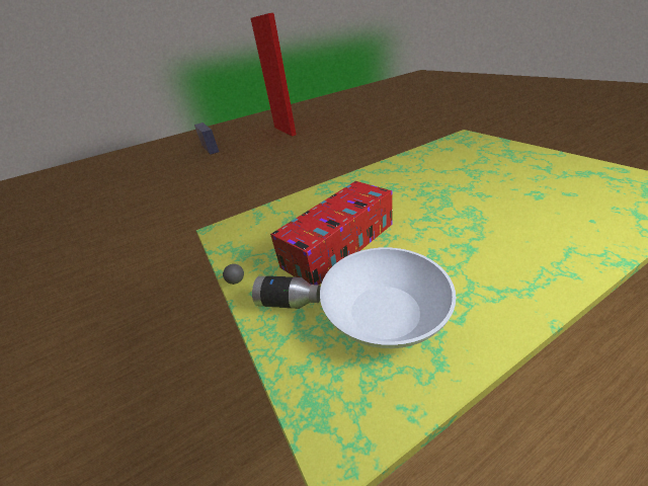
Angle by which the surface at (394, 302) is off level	0°
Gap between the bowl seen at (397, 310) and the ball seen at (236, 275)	18.1 centimetres
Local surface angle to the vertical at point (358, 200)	90°
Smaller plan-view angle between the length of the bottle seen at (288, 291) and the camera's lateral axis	11°
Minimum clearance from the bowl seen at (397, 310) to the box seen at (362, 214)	3.2 centimetres
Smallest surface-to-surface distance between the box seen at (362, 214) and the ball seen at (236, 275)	7.0 centimetres
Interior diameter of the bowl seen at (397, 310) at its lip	19.1 centimetres
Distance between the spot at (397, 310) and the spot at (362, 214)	19.7 centimetres
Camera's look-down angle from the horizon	36°
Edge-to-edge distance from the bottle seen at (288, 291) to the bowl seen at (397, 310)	1.3 centimetres
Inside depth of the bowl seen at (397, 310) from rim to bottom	5.2 centimetres
